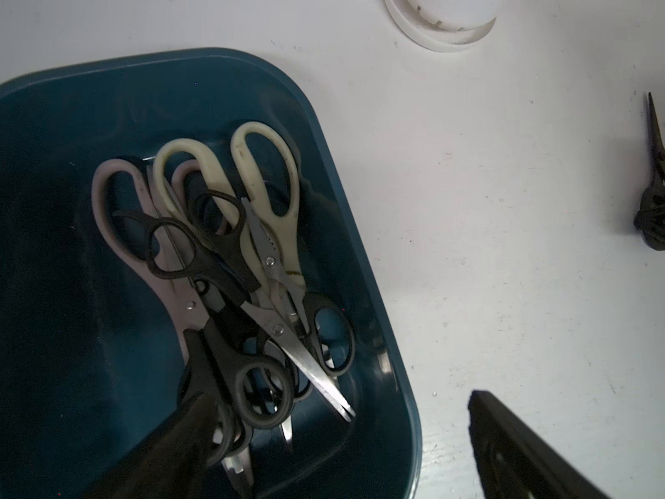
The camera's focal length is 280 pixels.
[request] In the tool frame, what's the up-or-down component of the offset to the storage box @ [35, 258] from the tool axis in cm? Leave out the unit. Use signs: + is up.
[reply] 1.7
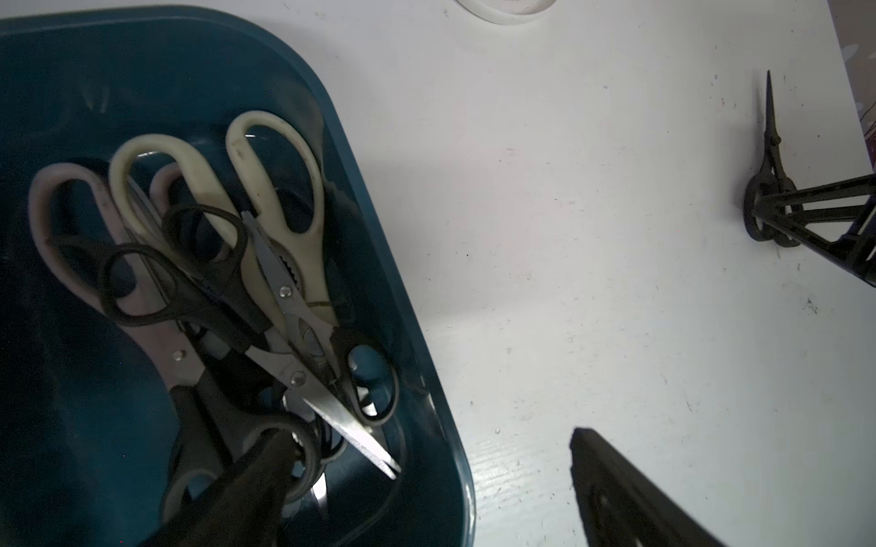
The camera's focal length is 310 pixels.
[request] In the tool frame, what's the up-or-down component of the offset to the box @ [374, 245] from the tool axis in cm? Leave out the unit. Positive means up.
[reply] 3.9
